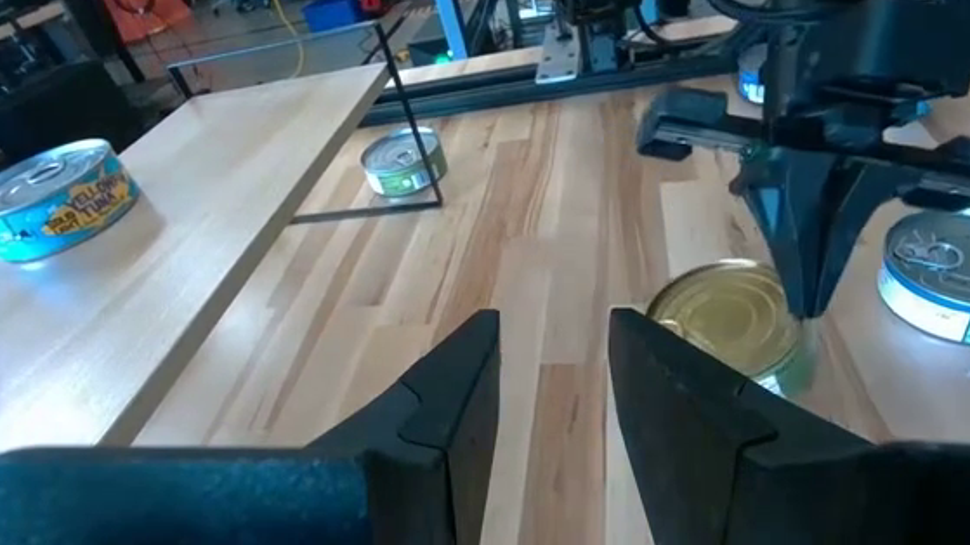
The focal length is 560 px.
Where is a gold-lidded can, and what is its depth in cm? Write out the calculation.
Position in the image: (720, 306)
Edge pixels: (680, 276), (798, 345)
Span in pixels = sqrt((798 - 680)**2 + (345 - 276)**2) = 137 px
Physical span ~ 7.2 cm
Depth = focal length * physical span / span in pixels = 560 * 7.2 / 137 = 29.4 cm
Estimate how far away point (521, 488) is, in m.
0.304
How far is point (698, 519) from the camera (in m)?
0.070
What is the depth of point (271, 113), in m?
0.424
